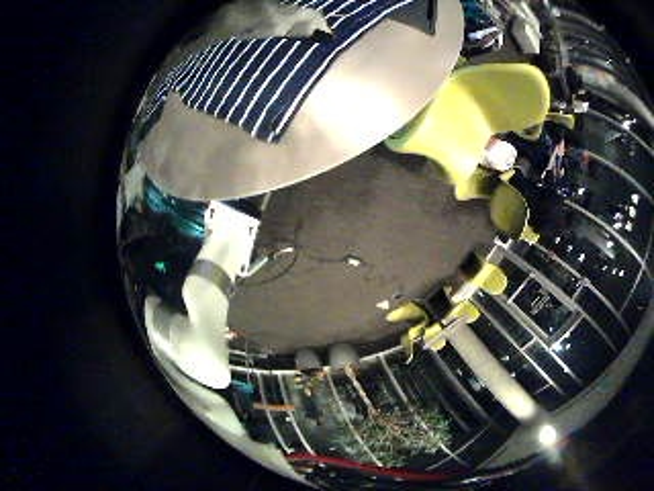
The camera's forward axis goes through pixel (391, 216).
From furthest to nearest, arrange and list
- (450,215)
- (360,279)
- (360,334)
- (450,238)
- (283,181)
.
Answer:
(360,334) → (450,238) → (450,215) → (360,279) → (283,181)

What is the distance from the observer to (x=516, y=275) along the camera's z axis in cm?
380.3

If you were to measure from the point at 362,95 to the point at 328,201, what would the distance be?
35.52 inches

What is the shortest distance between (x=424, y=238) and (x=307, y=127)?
159.0 cm

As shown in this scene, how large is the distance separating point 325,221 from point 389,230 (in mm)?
563

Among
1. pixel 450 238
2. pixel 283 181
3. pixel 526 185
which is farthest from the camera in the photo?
pixel 450 238

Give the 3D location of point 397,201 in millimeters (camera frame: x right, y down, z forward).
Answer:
(42, -123, 1282)

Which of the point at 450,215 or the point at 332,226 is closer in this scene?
the point at 332,226

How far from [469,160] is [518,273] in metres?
5.078

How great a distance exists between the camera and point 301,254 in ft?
3.619

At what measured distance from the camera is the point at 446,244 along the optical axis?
76.65 inches

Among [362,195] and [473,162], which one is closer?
[473,162]

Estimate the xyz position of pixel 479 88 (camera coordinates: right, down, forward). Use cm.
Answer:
(42.3, -61.9, 54.1)

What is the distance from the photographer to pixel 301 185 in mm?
888

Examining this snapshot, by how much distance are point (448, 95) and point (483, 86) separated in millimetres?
186

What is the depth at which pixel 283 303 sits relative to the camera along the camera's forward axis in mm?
1232

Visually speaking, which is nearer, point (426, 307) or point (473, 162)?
point (473, 162)

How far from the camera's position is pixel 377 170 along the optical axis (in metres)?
1.076

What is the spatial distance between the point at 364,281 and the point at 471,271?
175.7 cm

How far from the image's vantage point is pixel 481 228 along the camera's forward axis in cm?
221.2

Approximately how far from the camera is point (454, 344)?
2.464 m

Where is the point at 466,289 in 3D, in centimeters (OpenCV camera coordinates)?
(161.4, 158.5, 293.0)

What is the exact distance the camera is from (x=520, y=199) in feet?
2.953
